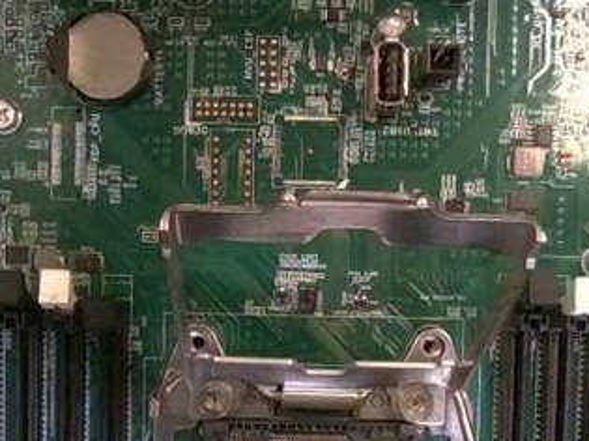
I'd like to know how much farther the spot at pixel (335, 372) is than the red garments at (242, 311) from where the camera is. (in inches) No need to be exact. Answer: The camera can't see the red garments from here.
Which lies at a shorter distance from the camera: the spot at pixel (498, 184) or the hinged load plate at (350, 225)? Answer: The hinged load plate at (350, 225), by the look of it.
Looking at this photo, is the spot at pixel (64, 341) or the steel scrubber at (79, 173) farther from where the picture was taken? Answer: This image doesn't seem to have a steel scrubber in it.
Straight-line distance, the spot at pixel (339, 42) to the spot at pixel (472, 352) (inches)? No need to be exact. Answer: roughly 3 inches
